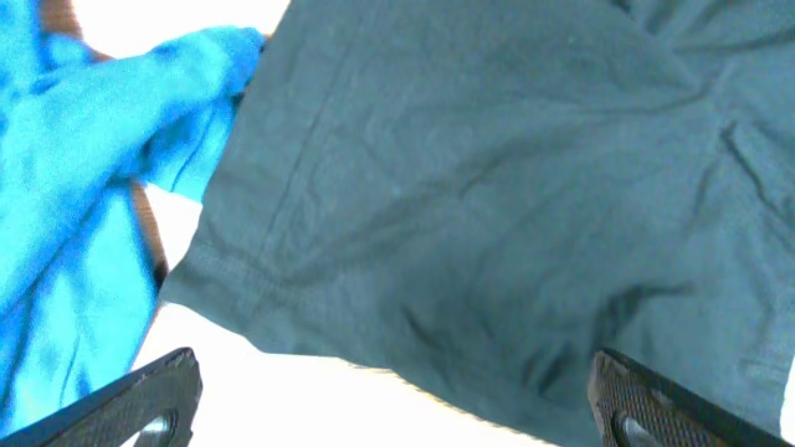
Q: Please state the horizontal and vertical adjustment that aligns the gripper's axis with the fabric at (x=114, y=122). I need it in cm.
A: 14.3 cm to the left, then 3.0 cm up
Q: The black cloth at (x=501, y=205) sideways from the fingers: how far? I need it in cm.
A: 7.3 cm to the right
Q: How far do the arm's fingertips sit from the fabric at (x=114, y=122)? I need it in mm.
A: 197 mm
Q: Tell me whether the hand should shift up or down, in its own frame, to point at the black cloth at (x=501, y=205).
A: down
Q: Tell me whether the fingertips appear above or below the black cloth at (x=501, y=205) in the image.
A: below
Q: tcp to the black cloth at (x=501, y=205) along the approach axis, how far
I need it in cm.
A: 19.2 cm
